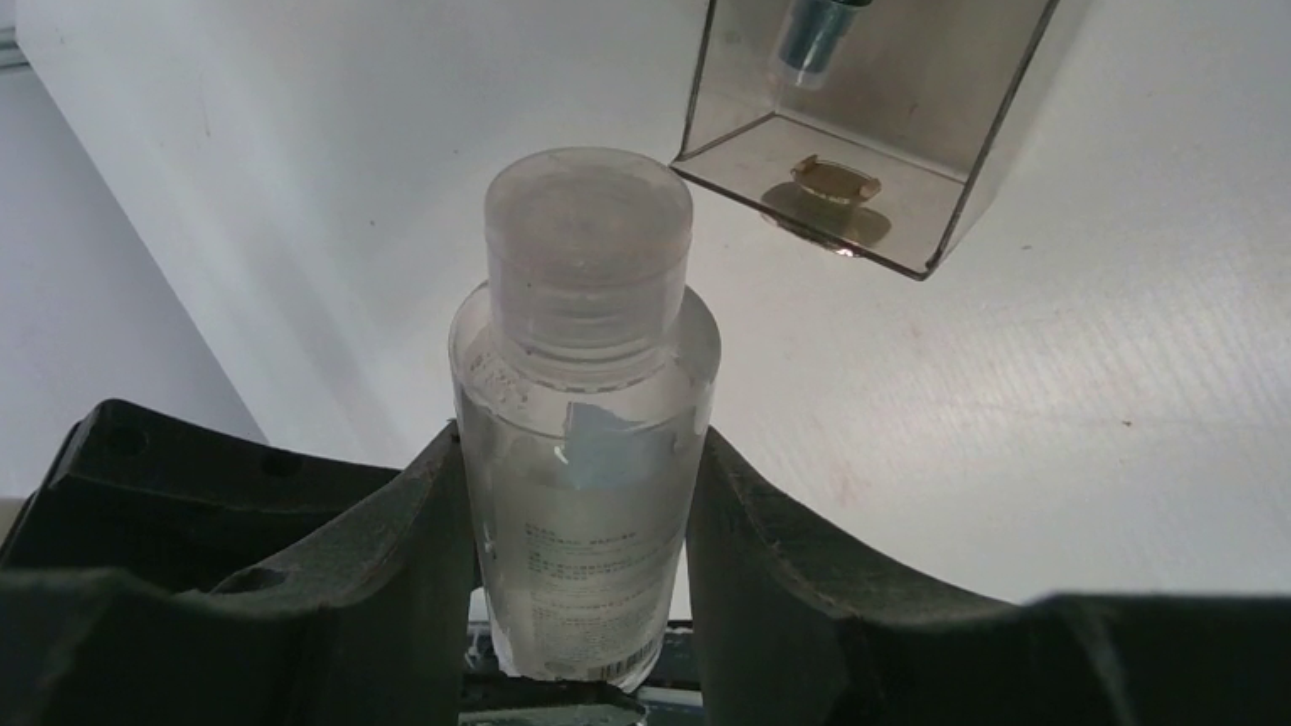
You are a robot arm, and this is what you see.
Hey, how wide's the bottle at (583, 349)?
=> approximately 4 centimeters
